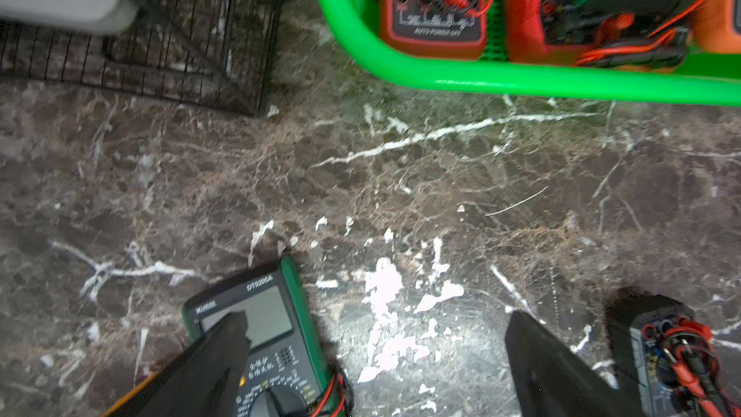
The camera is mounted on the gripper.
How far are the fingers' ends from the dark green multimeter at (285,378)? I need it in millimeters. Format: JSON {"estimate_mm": 168}
